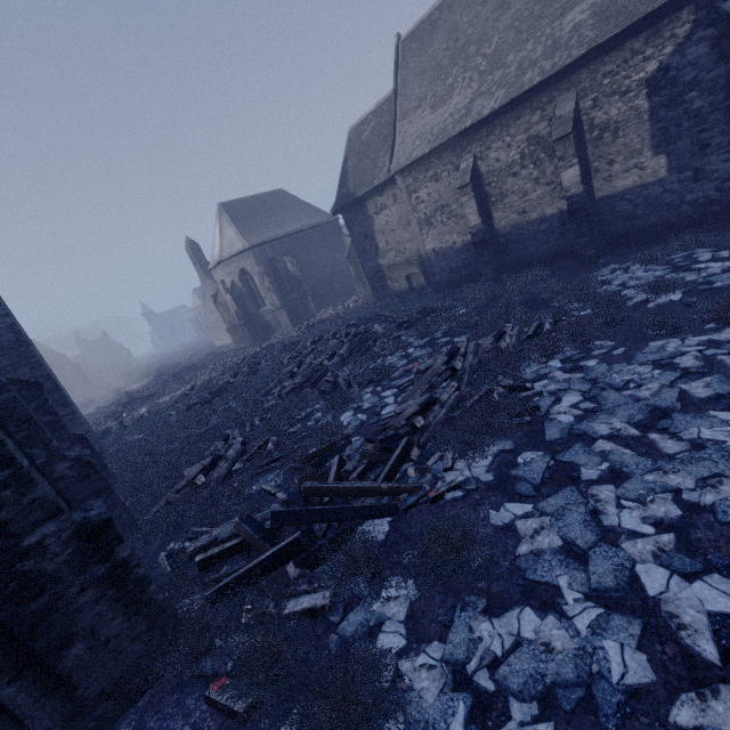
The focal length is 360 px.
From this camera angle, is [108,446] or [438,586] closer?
[438,586]

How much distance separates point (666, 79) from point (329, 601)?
16954 mm

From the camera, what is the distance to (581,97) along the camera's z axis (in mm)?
13070

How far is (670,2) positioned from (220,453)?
59.1 feet

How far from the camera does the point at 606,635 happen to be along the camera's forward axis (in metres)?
3.09

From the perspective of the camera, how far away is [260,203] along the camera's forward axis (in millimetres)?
33250

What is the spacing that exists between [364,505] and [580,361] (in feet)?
18.1

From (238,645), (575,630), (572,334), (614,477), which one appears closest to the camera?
(575,630)

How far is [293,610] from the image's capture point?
4.50 m

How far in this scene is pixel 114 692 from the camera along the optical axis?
4223 millimetres

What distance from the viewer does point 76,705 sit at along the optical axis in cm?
401

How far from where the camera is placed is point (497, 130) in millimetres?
15422

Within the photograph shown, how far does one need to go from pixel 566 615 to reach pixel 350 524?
3.17 metres

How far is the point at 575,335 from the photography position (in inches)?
325

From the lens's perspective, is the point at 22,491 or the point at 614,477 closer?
the point at 22,491

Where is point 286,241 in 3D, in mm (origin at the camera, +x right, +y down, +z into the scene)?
(-6870, -10882, 32094)

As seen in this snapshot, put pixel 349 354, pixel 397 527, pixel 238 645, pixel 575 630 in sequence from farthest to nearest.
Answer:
pixel 349 354 > pixel 397 527 > pixel 238 645 > pixel 575 630

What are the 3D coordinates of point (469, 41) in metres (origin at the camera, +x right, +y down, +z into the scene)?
(4.66, -14.45, 16.31)

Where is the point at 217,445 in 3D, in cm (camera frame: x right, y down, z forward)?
(-441, 240, 1089)

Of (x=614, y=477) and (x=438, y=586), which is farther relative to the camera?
(x=614, y=477)

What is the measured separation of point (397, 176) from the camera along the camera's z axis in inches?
782

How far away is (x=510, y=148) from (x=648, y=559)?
16558 millimetres

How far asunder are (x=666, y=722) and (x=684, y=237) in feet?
44.2
